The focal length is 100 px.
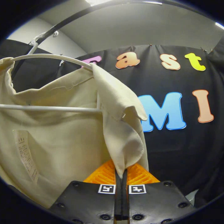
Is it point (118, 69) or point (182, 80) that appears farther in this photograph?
point (118, 69)

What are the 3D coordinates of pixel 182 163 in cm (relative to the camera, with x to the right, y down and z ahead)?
(51.5, 44.3, 51.1)

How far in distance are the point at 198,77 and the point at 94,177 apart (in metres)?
1.006

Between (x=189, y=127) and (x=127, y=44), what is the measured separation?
8.033 ft

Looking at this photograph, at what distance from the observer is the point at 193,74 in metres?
0.596

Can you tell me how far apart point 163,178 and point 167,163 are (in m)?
0.156

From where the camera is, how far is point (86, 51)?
2.250 meters

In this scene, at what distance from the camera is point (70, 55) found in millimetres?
1919

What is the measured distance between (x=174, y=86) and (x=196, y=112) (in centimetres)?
29.5

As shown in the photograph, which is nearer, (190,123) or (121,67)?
(190,123)

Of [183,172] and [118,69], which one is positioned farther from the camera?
[118,69]

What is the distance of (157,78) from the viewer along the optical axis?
27.57 inches

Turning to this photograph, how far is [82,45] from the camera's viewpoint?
77.04 inches

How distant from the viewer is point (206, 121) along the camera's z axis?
1.651 feet

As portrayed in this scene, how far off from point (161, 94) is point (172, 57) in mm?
488

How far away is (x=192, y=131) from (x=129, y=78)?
2.240ft

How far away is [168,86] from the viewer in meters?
0.661

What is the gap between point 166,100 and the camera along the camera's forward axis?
2.115 feet

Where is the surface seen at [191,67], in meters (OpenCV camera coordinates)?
(0.711, -0.472, 0.607)

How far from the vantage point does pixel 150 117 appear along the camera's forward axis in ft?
2.178

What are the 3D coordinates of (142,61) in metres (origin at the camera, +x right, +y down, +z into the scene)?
(0.265, -0.529, 0.775)
